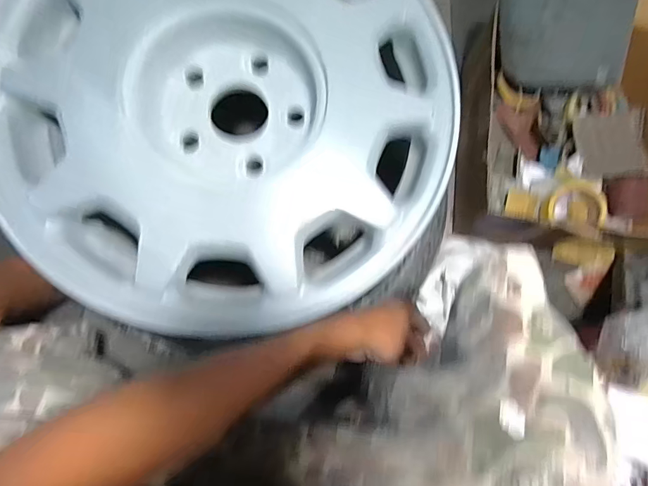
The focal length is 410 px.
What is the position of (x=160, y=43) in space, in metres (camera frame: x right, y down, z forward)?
(-0.149, -0.186, 0.416)

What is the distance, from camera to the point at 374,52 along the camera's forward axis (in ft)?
1.37

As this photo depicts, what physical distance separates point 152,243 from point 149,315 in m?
0.06

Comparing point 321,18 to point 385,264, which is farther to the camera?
point 321,18

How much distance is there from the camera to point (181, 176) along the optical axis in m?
0.40

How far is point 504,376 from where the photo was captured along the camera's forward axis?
0.20 meters

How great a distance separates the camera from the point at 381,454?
23.8 centimetres

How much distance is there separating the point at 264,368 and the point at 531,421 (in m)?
0.20

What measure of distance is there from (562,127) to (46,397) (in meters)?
0.80

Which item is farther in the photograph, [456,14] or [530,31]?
[456,14]

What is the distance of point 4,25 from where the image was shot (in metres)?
0.41

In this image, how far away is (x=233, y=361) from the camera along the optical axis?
0.31 meters

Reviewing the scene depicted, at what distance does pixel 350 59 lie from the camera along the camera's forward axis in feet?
1.39

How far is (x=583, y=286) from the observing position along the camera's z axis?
70.1 cm

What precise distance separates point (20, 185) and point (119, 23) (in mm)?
170

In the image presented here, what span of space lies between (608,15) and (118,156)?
0.69 m

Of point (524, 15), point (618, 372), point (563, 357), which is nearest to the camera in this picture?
point (563, 357)

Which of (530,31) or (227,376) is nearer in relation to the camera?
(227,376)

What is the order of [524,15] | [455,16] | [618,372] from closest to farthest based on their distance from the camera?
[618,372] < [524,15] < [455,16]

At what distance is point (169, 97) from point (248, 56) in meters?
0.09

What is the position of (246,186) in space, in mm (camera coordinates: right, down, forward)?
(-73, -56, 425)

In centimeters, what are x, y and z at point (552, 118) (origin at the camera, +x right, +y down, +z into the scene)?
(41.5, -22.6, 70.0)

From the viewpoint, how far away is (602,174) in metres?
0.66
